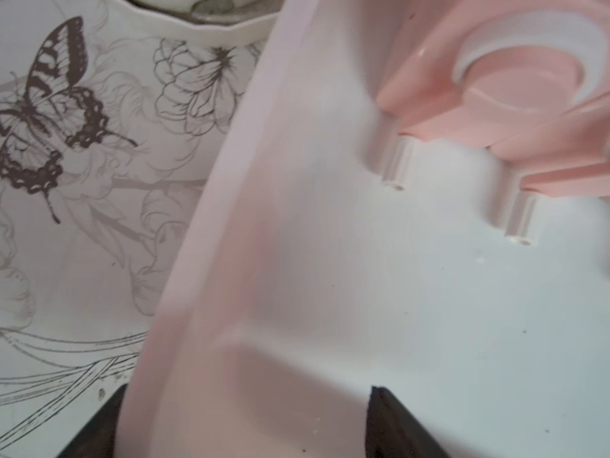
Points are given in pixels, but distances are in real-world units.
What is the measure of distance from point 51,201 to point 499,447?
0.20 metres

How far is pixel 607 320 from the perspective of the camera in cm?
15.8

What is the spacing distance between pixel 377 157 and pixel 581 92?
0.06 metres

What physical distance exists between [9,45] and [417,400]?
8.83 inches

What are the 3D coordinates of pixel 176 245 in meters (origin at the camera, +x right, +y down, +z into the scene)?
(-0.056, 0.007, 0.141)

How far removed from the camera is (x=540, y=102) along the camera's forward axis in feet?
0.33

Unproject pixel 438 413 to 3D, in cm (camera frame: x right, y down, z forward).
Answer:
(5.0, 6.7, 14.7)

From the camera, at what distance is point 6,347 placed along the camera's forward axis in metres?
0.12

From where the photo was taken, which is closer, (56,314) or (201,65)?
(56,314)

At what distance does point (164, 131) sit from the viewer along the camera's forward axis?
0.473 ft

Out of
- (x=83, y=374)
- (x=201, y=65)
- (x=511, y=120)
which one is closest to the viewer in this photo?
(x=511, y=120)

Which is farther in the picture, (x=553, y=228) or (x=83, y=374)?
(x=553, y=228)

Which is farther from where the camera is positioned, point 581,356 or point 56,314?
point 581,356

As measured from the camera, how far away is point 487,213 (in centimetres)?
15.1

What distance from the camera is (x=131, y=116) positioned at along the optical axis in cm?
14.2

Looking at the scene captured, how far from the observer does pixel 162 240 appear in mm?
140

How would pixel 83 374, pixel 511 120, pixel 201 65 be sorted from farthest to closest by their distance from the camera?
pixel 201 65 → pixel 83 374 → pixel 511 120

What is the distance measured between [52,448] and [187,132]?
0.431 ft

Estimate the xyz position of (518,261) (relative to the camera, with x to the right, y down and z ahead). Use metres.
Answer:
(0.084, 0.012, 0.153)

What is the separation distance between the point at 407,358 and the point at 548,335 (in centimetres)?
5.7

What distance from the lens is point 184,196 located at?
14.4 cm

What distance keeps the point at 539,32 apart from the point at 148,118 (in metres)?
0.14

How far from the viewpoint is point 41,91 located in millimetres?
134
